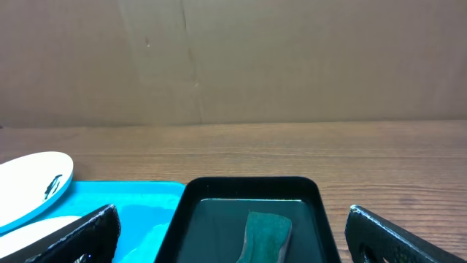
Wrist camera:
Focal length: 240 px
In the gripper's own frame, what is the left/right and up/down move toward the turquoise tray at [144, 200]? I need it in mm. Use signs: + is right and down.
-143, 193
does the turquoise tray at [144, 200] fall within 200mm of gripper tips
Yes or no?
No.
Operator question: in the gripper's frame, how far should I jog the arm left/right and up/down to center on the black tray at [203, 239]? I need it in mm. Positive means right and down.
-37, 183
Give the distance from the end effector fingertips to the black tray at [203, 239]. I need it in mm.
237
